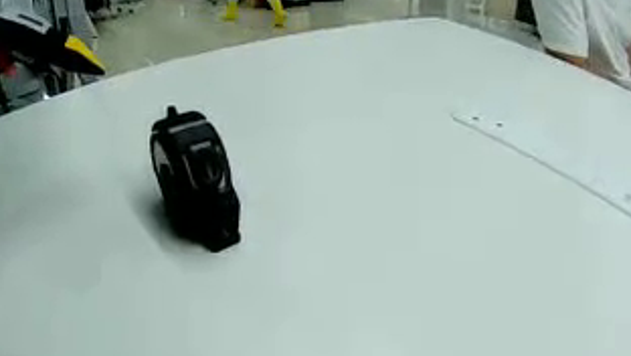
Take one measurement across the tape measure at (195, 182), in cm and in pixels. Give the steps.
Real size ≈ 11.9 cm
Opposite edges: (175, 106), (213, 249)
Apparent size = sqrt((213 - 175)^2 + (249 - 106)^2) = 148 px
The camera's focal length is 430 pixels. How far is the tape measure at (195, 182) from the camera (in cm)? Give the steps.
Distance = focal length * real size / apparent size = 430 * 11.9 / 148 = 34.6 cm
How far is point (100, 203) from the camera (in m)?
0.38
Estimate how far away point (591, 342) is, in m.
0.23
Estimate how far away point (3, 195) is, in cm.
40.0
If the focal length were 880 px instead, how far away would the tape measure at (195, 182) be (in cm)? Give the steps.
Distance = focal length * real size / apparent size = 880 * 11.9 / 148 = 70.8 cm
